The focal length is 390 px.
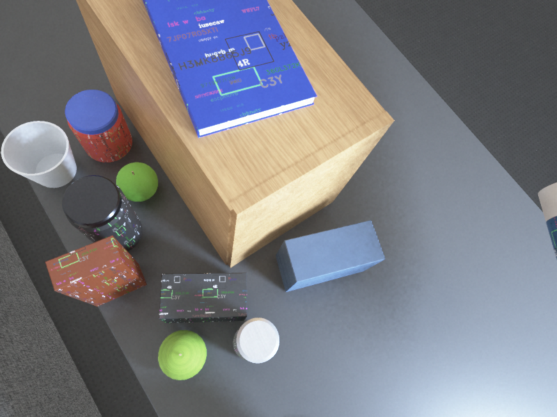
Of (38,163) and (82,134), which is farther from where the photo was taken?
(38,163)

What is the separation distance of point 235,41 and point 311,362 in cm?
46.9

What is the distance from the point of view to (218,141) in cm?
41.0

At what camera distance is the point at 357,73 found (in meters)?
0.810

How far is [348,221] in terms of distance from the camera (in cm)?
69.0

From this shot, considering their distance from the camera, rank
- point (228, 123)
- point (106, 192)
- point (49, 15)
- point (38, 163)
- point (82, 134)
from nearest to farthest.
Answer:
1. point (228, 123)
2. point (106, 192)
3. point (82, 134)
4. point (38, 163)
5. point (49, 15)

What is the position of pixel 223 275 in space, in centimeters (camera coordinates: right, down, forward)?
(-7.7, 9.5, 54.4)

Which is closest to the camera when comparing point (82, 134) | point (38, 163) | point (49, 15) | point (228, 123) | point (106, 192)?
point (228, 123)

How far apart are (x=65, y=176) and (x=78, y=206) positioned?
0.548ft

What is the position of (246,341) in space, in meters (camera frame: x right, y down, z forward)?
(-0.038, 0.162, 0.470)

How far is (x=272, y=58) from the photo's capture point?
43.9 centimetres

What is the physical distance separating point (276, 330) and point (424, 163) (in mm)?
465

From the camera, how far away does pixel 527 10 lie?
2144 millimetres

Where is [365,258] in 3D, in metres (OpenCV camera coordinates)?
(0.128, 0.074, 0.568)

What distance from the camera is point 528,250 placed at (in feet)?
2.368

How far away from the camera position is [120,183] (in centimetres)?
60.2

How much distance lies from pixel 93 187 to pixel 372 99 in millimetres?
365

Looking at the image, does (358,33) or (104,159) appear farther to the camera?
(358,33)

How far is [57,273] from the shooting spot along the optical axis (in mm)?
437

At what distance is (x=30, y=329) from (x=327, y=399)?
0.917 metres

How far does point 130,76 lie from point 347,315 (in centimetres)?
47.4

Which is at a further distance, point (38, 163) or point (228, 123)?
point (38, 163)

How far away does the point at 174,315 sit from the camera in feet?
1.694
